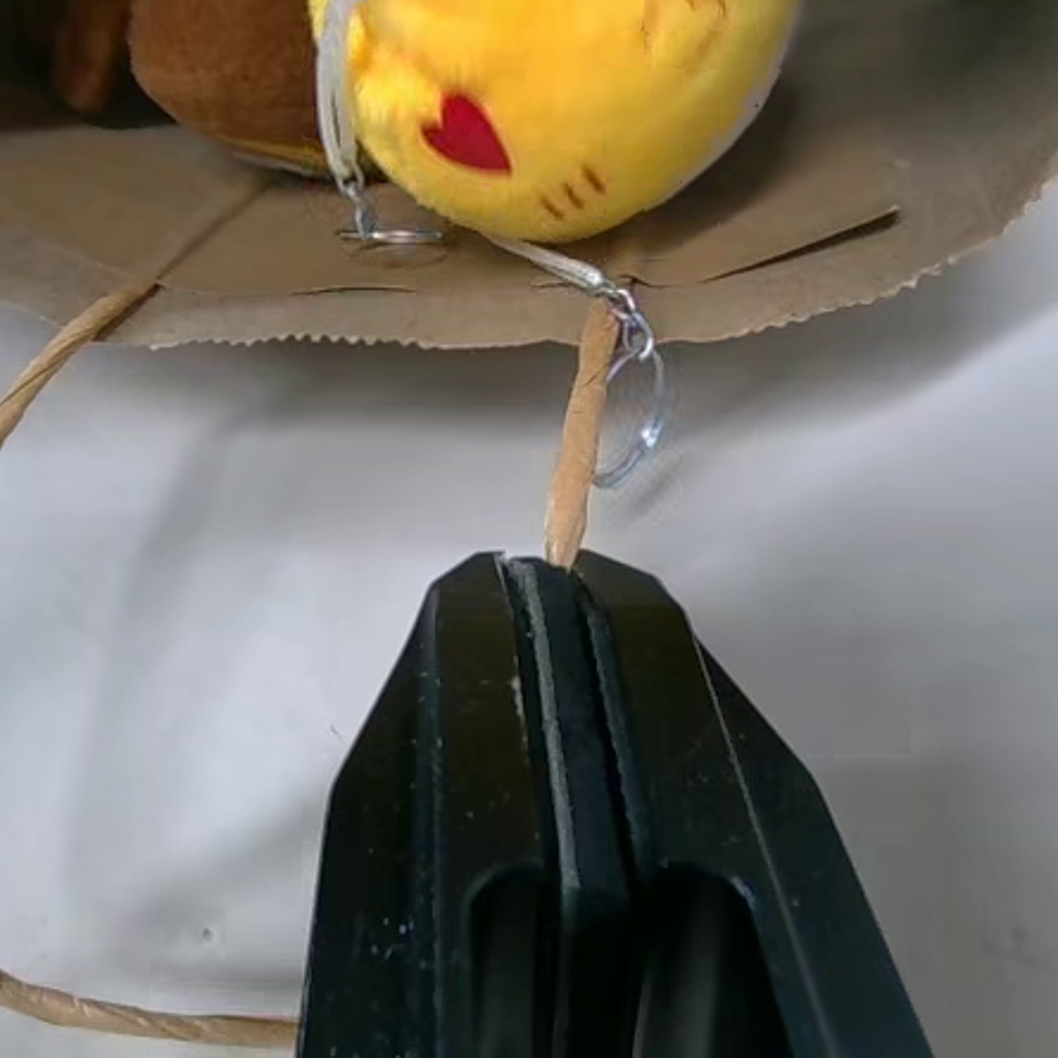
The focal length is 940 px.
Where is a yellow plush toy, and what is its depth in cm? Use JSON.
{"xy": [552, 70], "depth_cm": 11.2}
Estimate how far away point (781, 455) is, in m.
0.14
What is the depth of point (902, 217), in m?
0.13
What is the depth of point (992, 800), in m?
0.11
